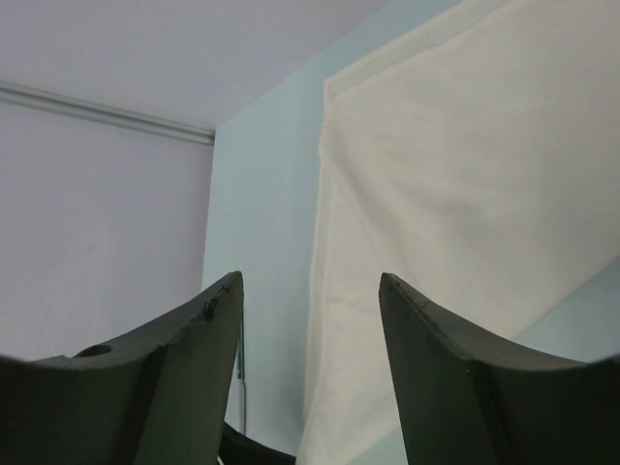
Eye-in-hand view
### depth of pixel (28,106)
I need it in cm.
70.2 centimeters

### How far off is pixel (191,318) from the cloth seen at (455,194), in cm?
24.5 centimeters

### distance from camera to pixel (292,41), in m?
0.473 meters

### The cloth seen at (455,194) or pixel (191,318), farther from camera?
the cloth seen at (455,194)

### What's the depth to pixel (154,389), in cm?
6.7 centimeters

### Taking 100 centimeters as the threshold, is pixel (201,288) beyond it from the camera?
no

